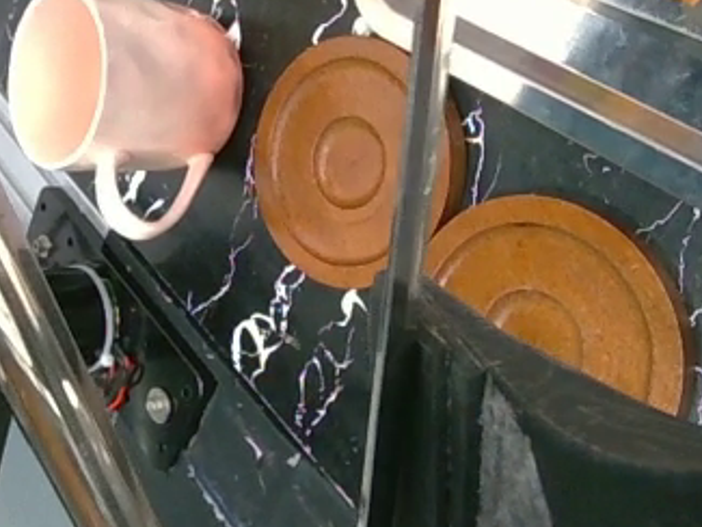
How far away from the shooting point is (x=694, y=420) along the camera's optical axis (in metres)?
0.295

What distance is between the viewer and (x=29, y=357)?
10.8cm

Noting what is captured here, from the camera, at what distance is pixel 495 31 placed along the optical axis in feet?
1.079

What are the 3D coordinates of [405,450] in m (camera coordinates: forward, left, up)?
(0.128, -0.007, -0.027)

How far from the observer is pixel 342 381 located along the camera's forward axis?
391 millimetres

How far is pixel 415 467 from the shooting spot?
120 millimetres

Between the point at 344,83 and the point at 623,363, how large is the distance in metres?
0.158

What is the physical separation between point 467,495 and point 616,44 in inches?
9.44

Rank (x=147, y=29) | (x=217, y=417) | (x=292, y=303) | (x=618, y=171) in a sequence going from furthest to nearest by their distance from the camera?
(x=217, y=417), (x=292, y=303), (x=147, y=29), (x=618, y=171)

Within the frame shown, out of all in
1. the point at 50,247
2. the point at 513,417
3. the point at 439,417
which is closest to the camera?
the point at 513,417

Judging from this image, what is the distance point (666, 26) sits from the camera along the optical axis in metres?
0.289

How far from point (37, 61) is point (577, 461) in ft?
1.303

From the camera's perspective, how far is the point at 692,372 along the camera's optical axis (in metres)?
0.293

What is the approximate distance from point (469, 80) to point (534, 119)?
0.031m

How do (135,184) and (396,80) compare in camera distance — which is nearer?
(396,80)

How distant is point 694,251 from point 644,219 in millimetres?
19

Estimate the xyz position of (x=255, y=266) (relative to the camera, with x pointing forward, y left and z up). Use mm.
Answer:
(422, 48, -1)

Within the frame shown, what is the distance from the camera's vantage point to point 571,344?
313 mm

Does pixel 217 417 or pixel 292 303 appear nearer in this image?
pixel 292 303

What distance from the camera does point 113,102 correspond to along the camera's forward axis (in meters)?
0.356

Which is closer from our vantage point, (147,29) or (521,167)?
(521,167)

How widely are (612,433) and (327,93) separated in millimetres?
308

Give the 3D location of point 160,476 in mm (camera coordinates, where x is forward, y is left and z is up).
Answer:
(480, 108, -119)
